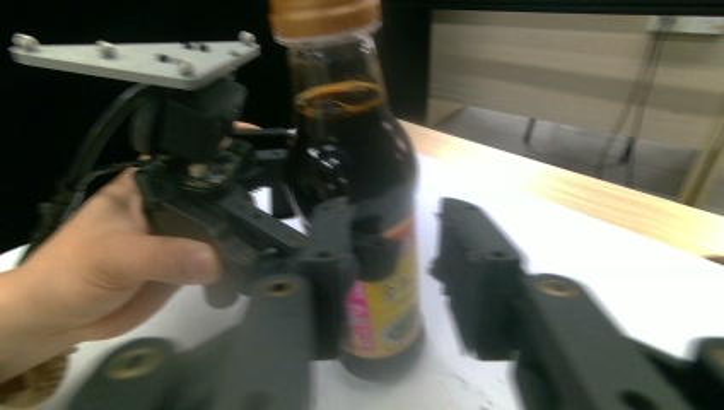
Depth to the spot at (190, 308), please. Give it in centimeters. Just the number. 32.1
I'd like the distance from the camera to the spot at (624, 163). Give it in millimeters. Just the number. 1541
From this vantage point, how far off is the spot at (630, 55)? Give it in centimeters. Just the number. 114.4
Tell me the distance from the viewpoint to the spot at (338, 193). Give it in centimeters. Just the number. 15.7
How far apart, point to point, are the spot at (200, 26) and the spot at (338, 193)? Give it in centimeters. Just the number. 106.6
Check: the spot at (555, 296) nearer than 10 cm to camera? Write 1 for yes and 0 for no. 1
